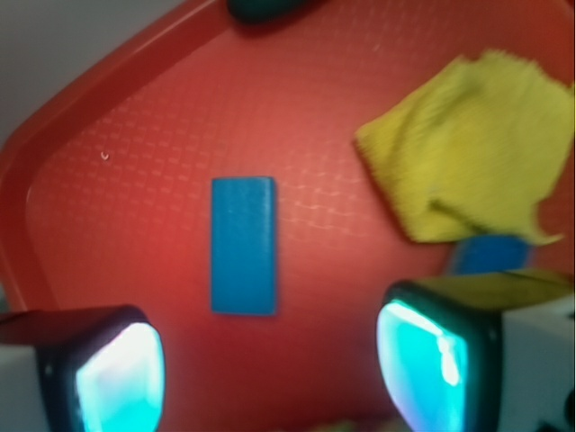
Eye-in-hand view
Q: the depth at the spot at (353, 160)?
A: 5.7 in.
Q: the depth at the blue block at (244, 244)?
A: 5.3 in.
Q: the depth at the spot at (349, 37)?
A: 6.0 in.
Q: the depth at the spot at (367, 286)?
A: 5.4 in.
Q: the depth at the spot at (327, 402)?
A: 5.3 in.
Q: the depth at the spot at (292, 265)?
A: 5.6 in.
